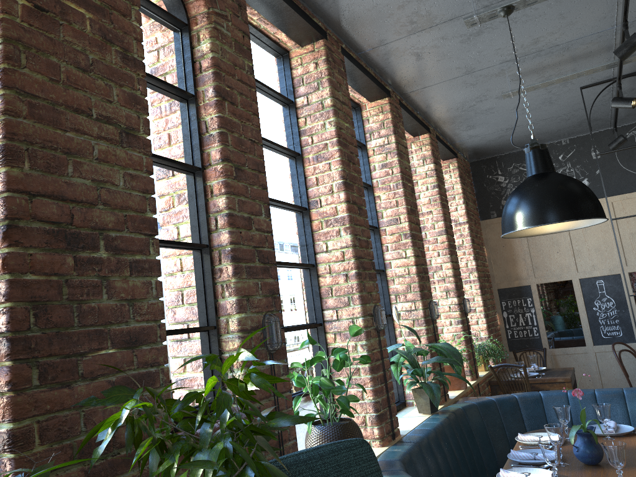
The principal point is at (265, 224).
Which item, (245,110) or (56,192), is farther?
(245,110)

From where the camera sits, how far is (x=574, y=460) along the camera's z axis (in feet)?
9.30

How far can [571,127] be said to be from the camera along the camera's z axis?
20.3 ft

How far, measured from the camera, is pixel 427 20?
351 cm

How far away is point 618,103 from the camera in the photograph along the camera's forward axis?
4.54m

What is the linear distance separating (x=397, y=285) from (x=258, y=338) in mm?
2357

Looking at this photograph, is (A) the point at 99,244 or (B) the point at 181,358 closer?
(A) the point at 99,244

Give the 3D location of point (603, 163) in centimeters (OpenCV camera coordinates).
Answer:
(392, -71, 637)

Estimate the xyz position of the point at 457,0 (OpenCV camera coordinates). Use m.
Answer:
(1.16, -1.36, 3.33)

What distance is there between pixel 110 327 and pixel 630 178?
261 inches

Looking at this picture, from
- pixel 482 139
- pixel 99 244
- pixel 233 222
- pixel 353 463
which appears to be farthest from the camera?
pixel 482 139

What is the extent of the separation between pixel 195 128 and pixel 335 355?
1300 millimetres

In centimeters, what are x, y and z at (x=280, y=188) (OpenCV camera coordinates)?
(8, -20, 311)

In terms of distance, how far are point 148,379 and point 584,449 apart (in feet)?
7.66

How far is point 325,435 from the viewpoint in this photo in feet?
8.24

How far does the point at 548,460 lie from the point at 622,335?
452cm

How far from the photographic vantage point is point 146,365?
1567 millimetres

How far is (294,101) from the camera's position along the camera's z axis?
3.40 m

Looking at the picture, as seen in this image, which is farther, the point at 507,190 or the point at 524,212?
the point at 507,190

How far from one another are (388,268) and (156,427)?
2.98 m

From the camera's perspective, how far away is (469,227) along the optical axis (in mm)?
6303

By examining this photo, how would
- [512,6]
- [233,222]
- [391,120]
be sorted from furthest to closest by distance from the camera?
1. [391,120]
2. [512,6]
3. [233,222]

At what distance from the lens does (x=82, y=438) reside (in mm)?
1350
